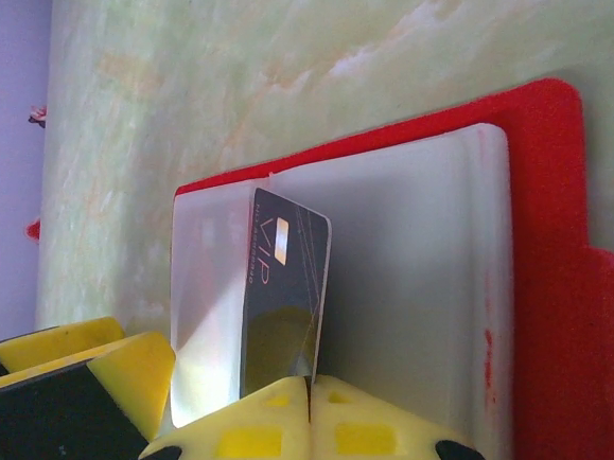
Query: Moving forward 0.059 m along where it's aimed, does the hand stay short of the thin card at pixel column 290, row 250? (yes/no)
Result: No
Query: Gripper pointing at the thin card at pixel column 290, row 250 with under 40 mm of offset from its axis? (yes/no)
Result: Yes
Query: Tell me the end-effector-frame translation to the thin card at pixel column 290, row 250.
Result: Left 0.005 m, up 0.025 m, forward 0.025 m
